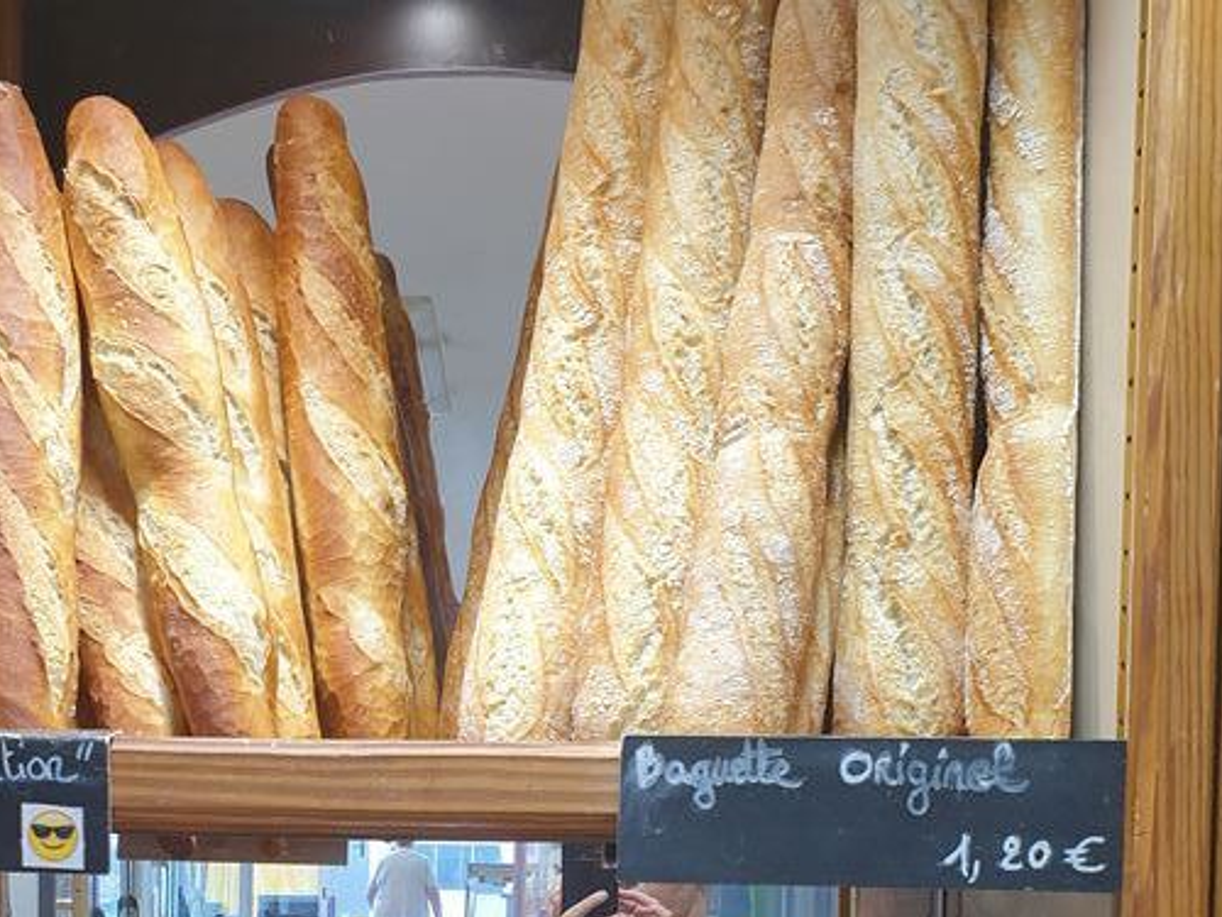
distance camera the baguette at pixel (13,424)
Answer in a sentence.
It's roughly 5.2 feet from the lens.

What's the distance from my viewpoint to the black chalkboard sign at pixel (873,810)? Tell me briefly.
Somewhere near 4.6 feet.

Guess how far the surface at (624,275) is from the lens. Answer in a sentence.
I'd say 5.4 feet.

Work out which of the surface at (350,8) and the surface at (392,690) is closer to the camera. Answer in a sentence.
The closer one is the surface at (392,690).

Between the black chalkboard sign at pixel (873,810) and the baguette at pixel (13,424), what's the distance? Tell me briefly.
~1.9 feet

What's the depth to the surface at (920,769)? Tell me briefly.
4.5 feet or so.

